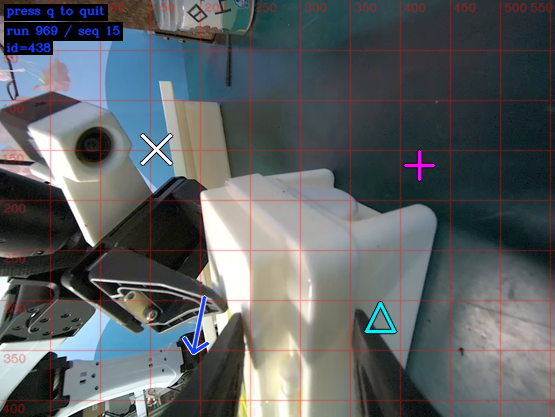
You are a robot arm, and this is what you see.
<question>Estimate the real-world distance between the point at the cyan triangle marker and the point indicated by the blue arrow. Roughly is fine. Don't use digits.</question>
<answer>Five hundred ninety-seven millimetres.</answer>
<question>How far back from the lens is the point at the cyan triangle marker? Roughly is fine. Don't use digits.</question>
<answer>One hundred five millimetres.</answer>
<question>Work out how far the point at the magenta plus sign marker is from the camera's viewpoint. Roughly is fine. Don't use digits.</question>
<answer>One hundred seven millimetres.</answer>
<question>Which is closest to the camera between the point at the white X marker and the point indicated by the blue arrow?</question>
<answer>The point indicated by the blue arrow.</answer>
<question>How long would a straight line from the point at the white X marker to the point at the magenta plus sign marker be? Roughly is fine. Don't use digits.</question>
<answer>Seven hundred ninety millimetres.</answer>
